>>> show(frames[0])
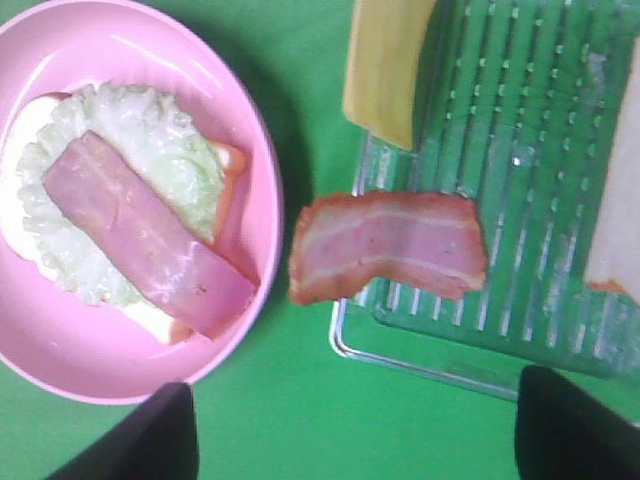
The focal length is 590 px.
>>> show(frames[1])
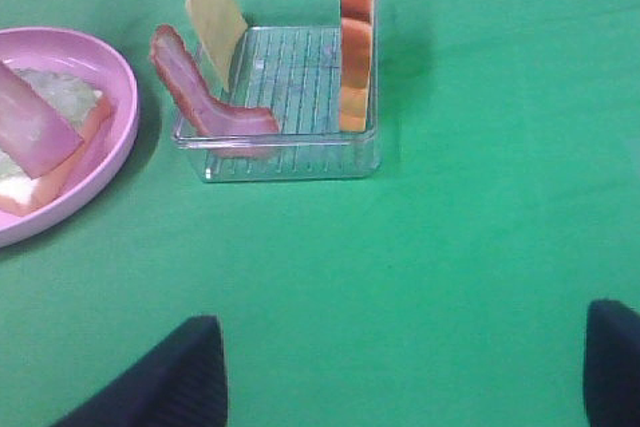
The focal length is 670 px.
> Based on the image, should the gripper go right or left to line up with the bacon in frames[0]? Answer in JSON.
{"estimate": "right"}
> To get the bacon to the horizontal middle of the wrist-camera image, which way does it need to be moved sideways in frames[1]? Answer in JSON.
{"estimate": "right"}
